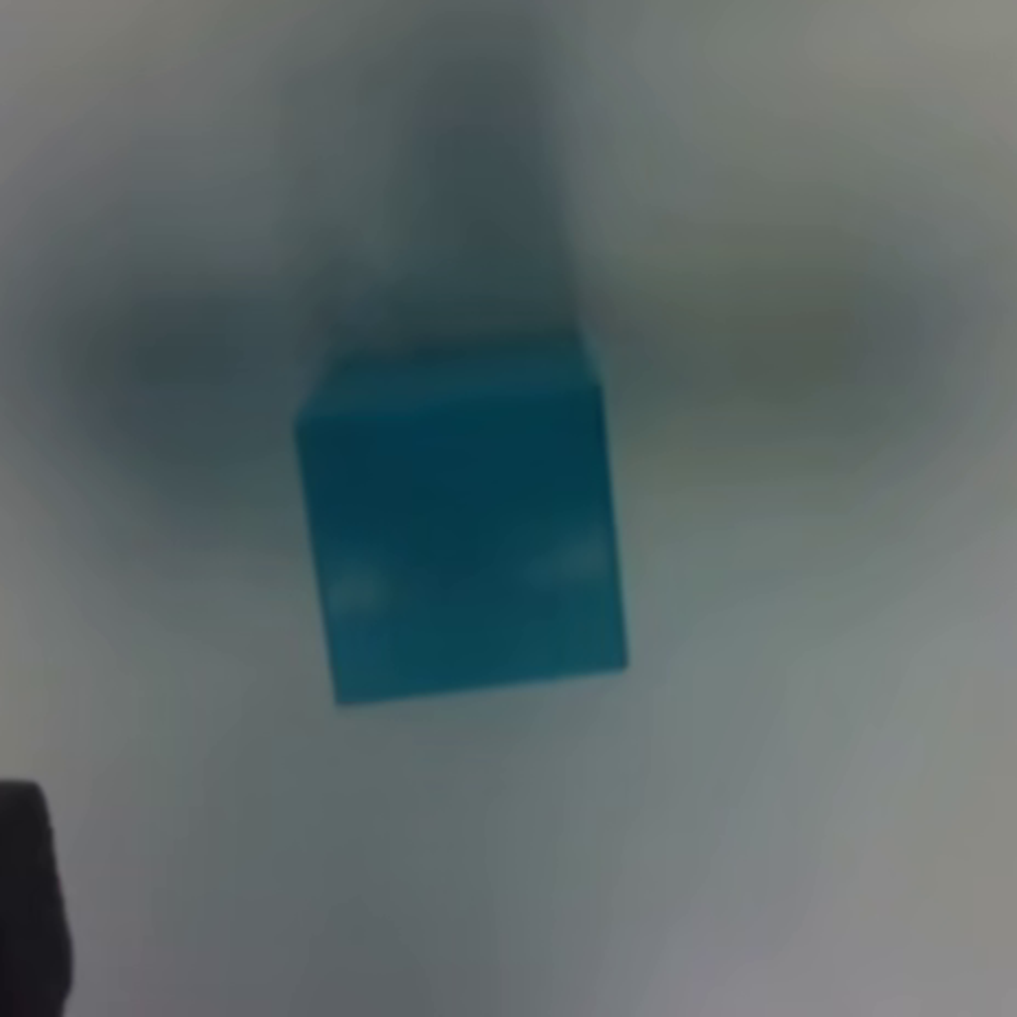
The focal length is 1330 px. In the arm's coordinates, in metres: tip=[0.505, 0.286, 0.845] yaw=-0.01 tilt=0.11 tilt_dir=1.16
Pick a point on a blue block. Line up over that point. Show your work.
Blue block: pixel (456, 474)
Going straight down, the gripper lands at: (569, 600)
Error right in the image ≈ -0.015 m
Error up in the image ≈ 0.017 m
Image right, in the arm's axes = (cos(yaw), sin(yaw)) = (cos(-0.01), sin(-0.01)) = (1.000, -0.010)
Image up, in the arm's axes = (-sin(yaw), cos(yaw)) = (0.010, 1.000)
Move = error right × image right + error up × image up = -0.015 × (1.000, -0.010) + 0.017 × (0.010, 1.000) = (-0.015, 0.017) m
Goal = tip + move = (0.505, 0.286) + (-0.015, 0.017) = (0.490, 0.303) m
Distance to move = √((-0.015)² + 0.017²) = 0.023 m
Lined up already (within 0.02 m)? 0.023 ≥ 0.02, so no
